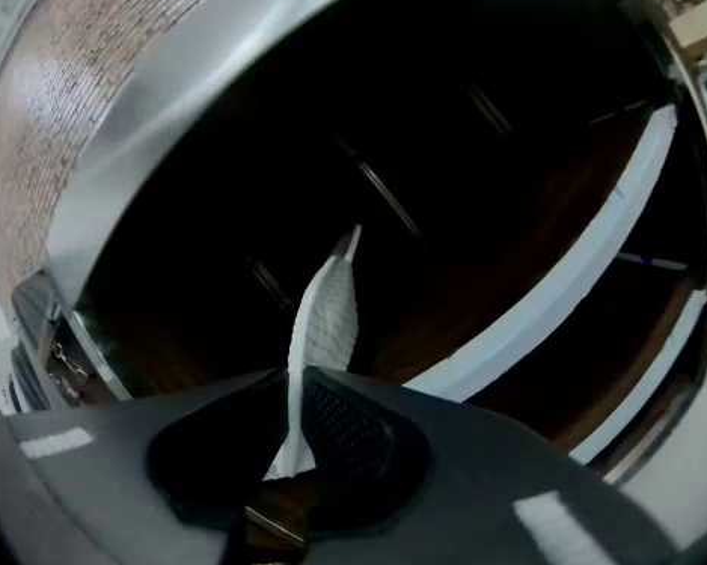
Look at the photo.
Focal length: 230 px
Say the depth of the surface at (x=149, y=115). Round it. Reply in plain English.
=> The camera is 9 cm from the surface at (x=149, y=115).
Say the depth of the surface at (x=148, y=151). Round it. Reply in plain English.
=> The camera is 10 cm from the surface at (x=148, y=151).
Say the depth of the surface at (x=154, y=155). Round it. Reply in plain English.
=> The camera is 10 cm from the surface at (x=154, y=155).
